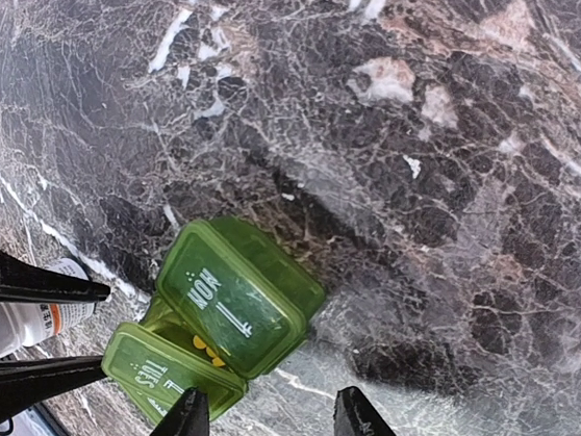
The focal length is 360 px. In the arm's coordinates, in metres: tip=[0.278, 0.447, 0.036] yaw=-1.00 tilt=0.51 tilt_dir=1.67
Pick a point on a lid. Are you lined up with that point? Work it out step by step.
Lid: at (158, 367)
Going straight down, the gripper lands at: (299, 367)
Offset right in the picture ≈ -0.027 m
Offset up in the picture ≈ 0.013 m
Picture right, in the arm's axes = (cos(yaw), sin(yaw)) = (cos(-1.00), sin(-1.00)) = (0.540, -0.841)
Picture up, in the arm's axes = (-sin(yaw), cos(yaw)) = (0.841, 0.540)
Move = offset right × picture right + offset up × picture up = -0.027 × (0.540, -0.841) + 0.013 × (0.841, 0.540) = (-0.004, 0.030) m
Target = tip + move = (0.278, 0.447) + (-0.004, 0.030) = (0.274, 0.477) m
Length of the move = √((-0.004)² + 0.030²) = 0.030 m
Lined up (within 0.02 m)? 0.030 ≥ 0.02, so no
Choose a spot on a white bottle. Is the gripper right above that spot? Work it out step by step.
White bottle: at (3, 327)
Going straight down, the gripper lands at: (299, 367)
Offset right in the picture ≈ -0.105 m
Offset up in the picture ≈ 0.007 m
Picture right, in the arm's axes = (cos(yaw), sin(yaw)) = (cos(-1.00), sin(-1.00)) = (0.540, -0.841)
Picture up, in the arm's axes = (-sin(yaw), cos(yaw)) = (0.841, 0.540)
Move = offset right × picture right + offset up × picture up = -0.105 × (0.540, -0.841) + 0.007 × (0.841, 0.540) = (-0.051, 0.092) m
Target = tip + move = (0.278, 0.447) + (-0.051, 0.092) = (0.227, 0.539) m
Length of the move = √((-0.051)² + 0.092²) = 0.105 m
Lined up (within 0.02 m)? 0.105 ≥ 0.02, so no
